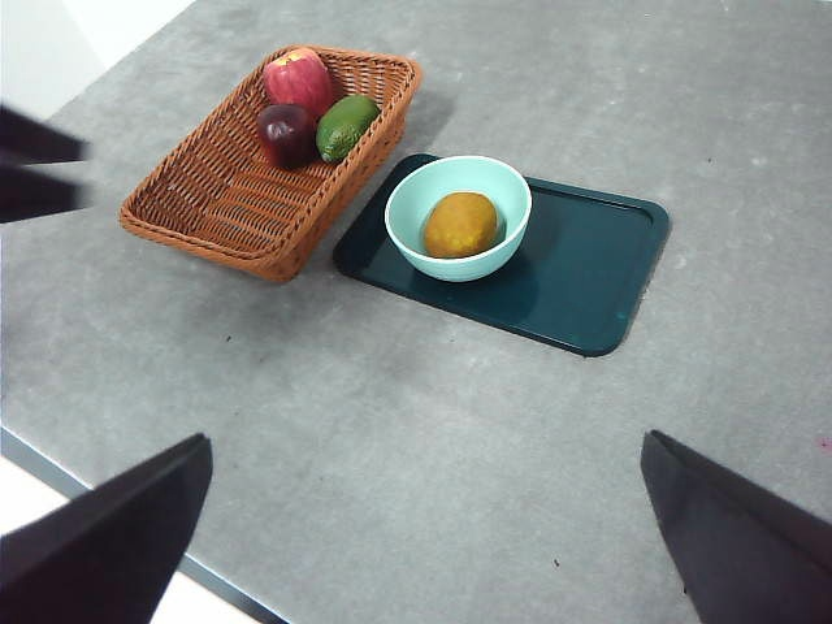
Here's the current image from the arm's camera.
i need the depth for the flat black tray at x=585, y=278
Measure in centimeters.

Maybe 47.9 centimeters.

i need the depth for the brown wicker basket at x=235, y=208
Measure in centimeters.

Maybe 59.3 centimeters.

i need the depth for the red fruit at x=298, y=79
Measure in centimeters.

Maybe 59.6 centimeters.

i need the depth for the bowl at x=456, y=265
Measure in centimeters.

Maybe 44.4 centimeters.

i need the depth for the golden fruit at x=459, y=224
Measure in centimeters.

Maybe 47.1 centimeters.

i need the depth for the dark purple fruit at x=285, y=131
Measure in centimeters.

Maybe 56.7 centimeters.

